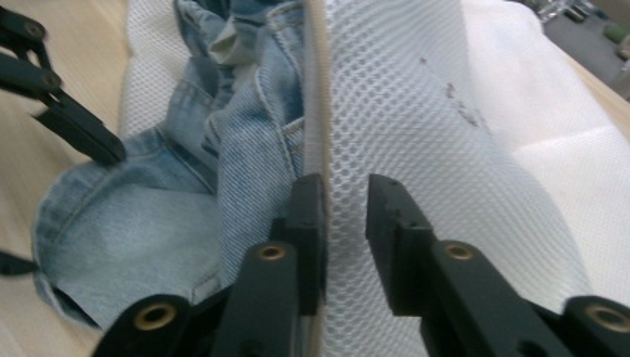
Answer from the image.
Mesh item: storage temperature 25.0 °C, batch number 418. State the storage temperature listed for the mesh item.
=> 25.0 °C
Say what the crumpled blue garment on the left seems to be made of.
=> It seems to be made of denim.
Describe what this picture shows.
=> Black gripper fingers are closing around the edge of a white mesh item, with crumpled blue denim beside it on a light wooden surface.
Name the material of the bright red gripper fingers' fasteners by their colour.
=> The fingers are black, not red; the fasteners look brass-coloured.
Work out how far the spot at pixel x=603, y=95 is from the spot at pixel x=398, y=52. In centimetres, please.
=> 38.3
